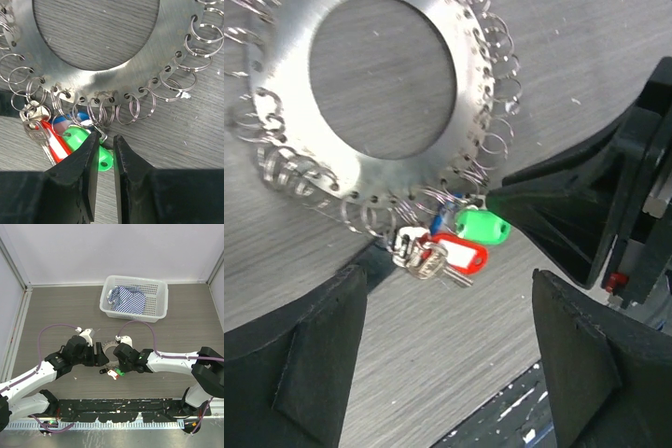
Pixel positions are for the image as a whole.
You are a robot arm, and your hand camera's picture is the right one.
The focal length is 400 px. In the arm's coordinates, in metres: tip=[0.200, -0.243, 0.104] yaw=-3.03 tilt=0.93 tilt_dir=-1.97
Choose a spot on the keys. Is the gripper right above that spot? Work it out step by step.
Keys: pixel (428, 253)
Going straight down, the gripper lands at: (359, 245)
Gap right in the image: about 0.042 m
Gap up in the image: about -0.008 m
Image right, in the arm's axes = (cos(yaw), sin(yaw)) = (cos(-3.03), sin(-3.03)) = (-0.994, -0.111)
Image up, in the arm's axes = (-sin(yaw), cos(yaw)) = (0.111, -0.994)
Move = gap right * image right + gap up * image up = 0.042 * (-0.994, -0.111) + (-0.008) * (0.111, -0.994) = (-0.043, 0.003) m
New position = tip + move = (0.200, -0.243) + (-0.043, 0.003) = (0.157, -0.240) m
Distance to move = sqrt((-0.043)^2 + 0.003^2) = 0.043 m
Lined up (within 0.02 m)? 0.043 >= 0.02, so no
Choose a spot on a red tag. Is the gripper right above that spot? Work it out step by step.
Red tag: pixel (462, 253)
Going straight down, the gripper lands at: (359, 245)
Gap right in the image: about 0.065 m
Gap up in the image: about -0.009 m
Image right, in the arm's axes = (cos(yaw), sin(yaw)) = (cos(-3.03), sin(-3.03)) = (-0.994, -0.111)
Image up, in the arm's axes = (-sin(yaw), cos(yaw)) = (0.111, -0.994)
Move = gap right * image right + gap up * image up = 0.065 * (-0.994, -0.111) + (-0.009) * (0.111, -0.994) = (-0.066, 0.002) m
New position = tip + move = (0.200, -0.243) + (-0.066, 0.002) = (0.134, -0.241) m
Distance to move = sqrt((-0.066)^2 + 0.002^2) = 0.066 m
Lined up (within 0.02 m)? 0.066 >= 0.02, so no
